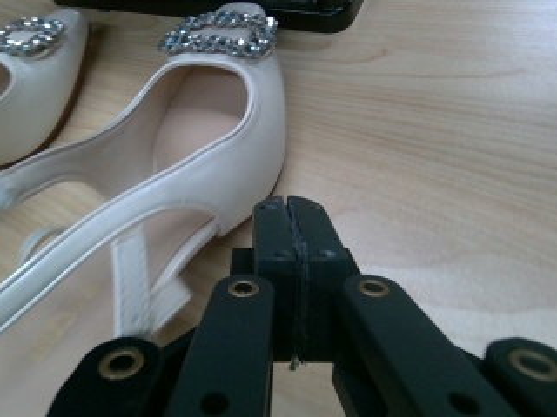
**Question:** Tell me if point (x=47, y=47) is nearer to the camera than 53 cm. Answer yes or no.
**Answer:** Yes.

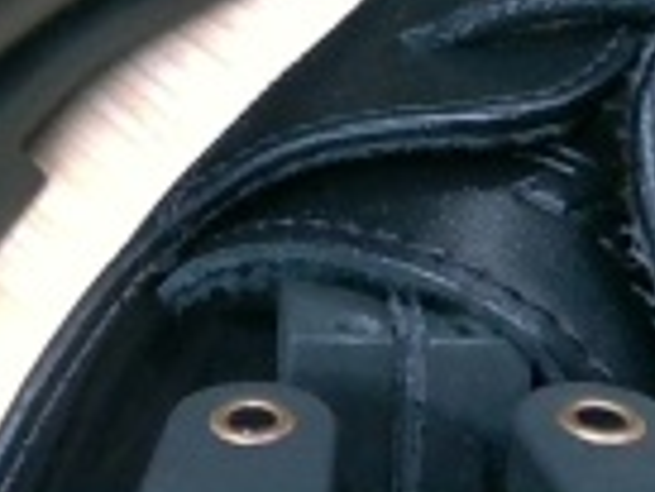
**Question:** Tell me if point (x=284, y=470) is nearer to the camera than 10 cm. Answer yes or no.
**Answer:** Yes.

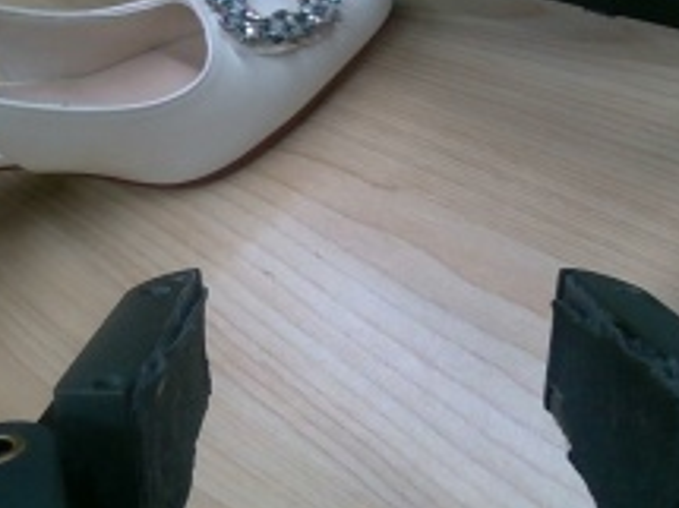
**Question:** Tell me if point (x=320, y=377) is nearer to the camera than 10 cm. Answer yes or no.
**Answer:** No.

